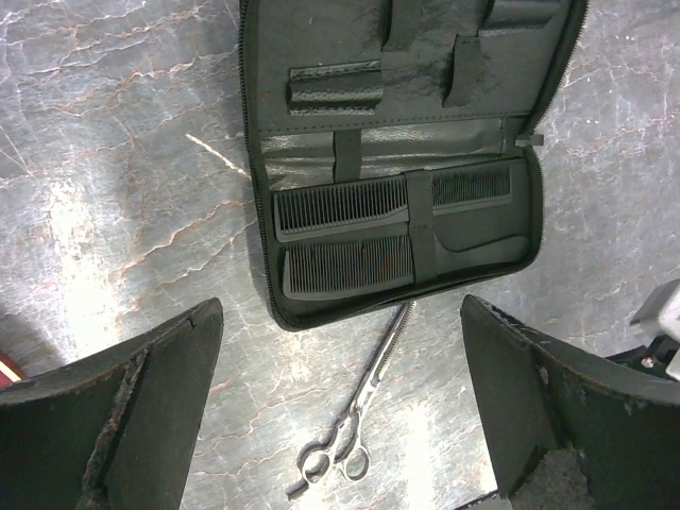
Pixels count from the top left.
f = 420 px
From this vantage point, how far off is the surface at (388,451)?
=> Roughly 33.0 centimeters.
whats closer to the camera the surface at (458,189) or the surface at (180,208)
=> The surface at (180,208).
Could you estimate how far the surface at (457,317) is from the camera?
=> Roughly 33.2 centimeters.
What is the distance between the camera and the surface at (336,119)?
=> Roughly 23.9 centimeters.
The surface at (285,192) — depth?
=> Roughly 24.4 centimeters.
What's the range from the camera to the surface at (574,272)?
=> Roughly 38.1 centimeters.
In the actual world, the surface at (388,451) is how far from the surface at (285,192)?
=> Roughly 22.1 centimeters.
